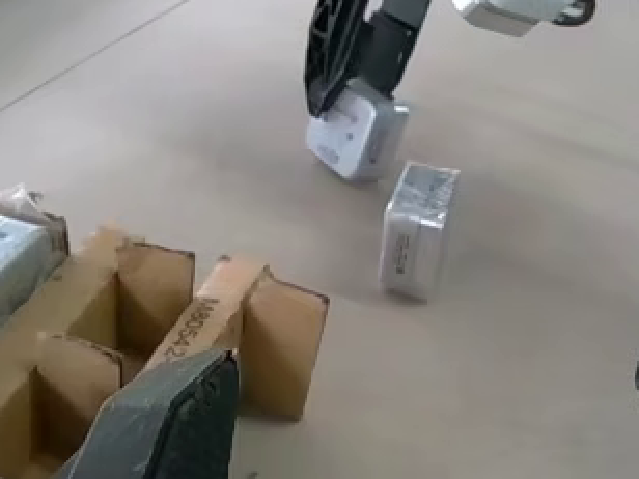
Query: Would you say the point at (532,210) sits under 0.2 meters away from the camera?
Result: no
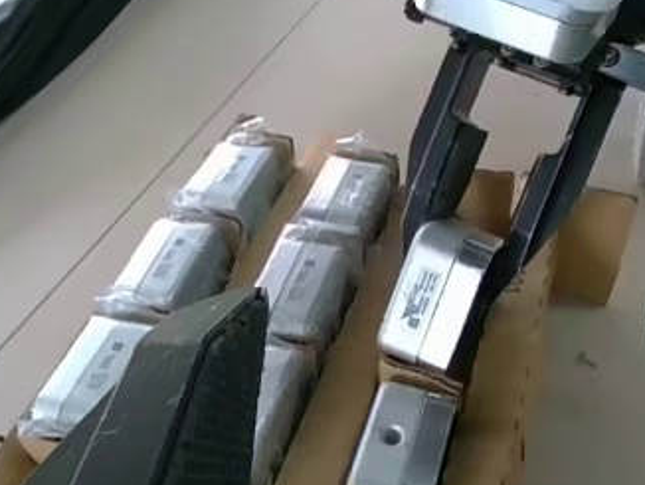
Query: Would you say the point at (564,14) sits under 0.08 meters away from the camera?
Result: no
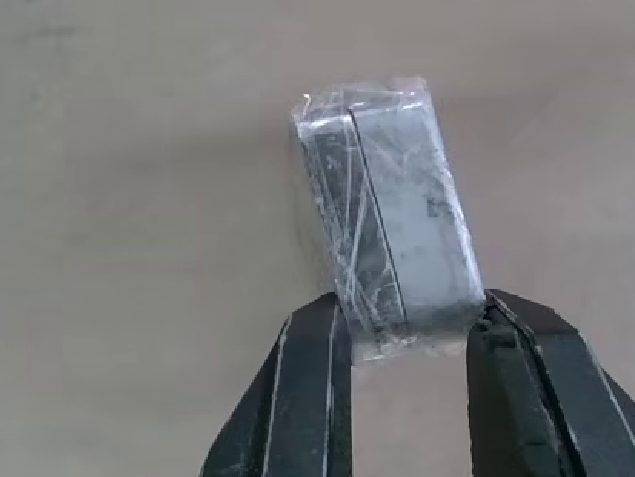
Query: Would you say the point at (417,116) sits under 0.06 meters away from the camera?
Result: no
